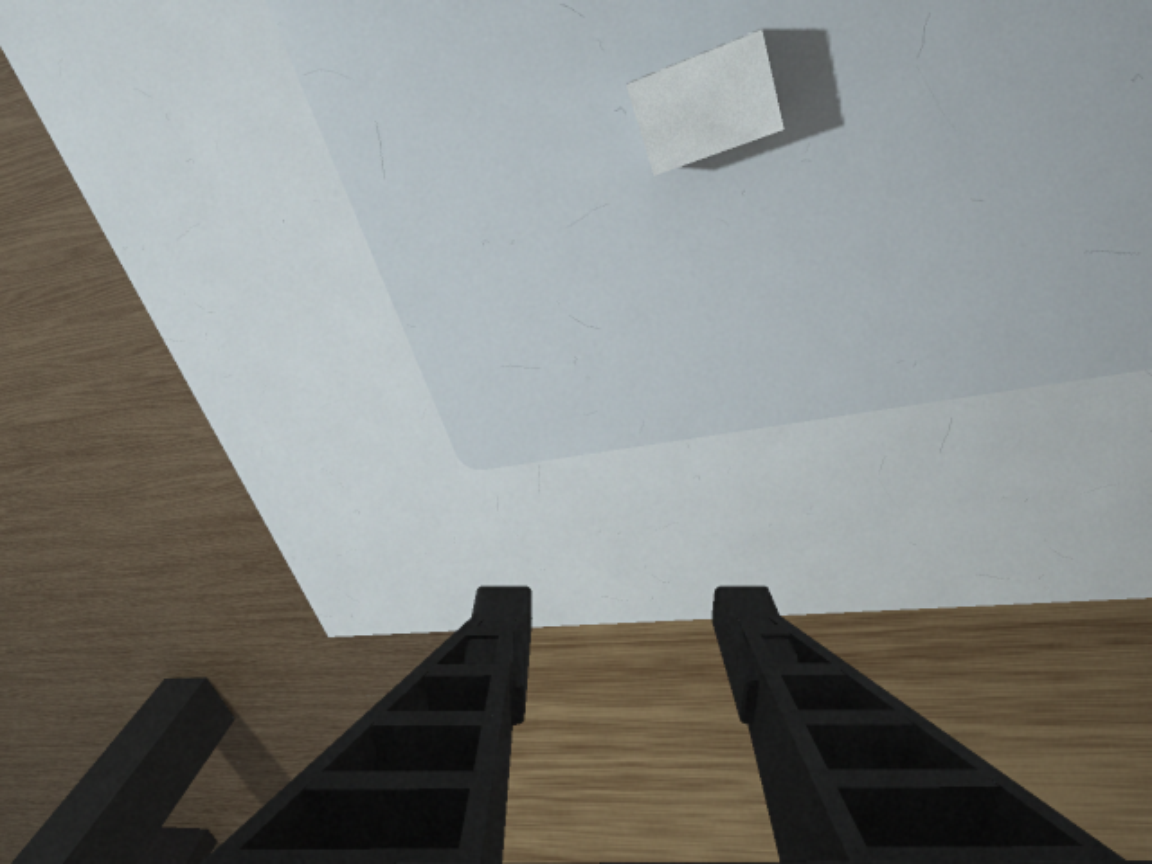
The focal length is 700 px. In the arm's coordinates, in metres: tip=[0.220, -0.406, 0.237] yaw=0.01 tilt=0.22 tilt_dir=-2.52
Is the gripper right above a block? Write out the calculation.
Block: pixel (706, 103)
Going straight down, the gripper lands at: (678, 251)
Gap right in the picture ≈ 0.007 m
Gap up in the picture ≈ 0.066 m
Picture right, in the arm's axes = (cos(yaw), sin(yaw)) = (cos(0.01), sin(0.01)) = (1.000, 0.010)
Picture up, in the arm's axes = (-sin(yaw), cos(yaw)) = (-0.010, 1.000)
Move = gap right × picture right + gap up × picture up = 0.007 × (1.000, 0.010) + 0.066 × (-0.010, 1.000) = (0.006, 0.066) m
New position = tip + move = (0.220, -0.406) + (0.006, 0.066) = (0.226, -0.340) m
Distance to move = √(0.006² + 0.066²) = 0.066 m
Lined up (within 0.02 m)? 0.066 ≥ 0.02, so no
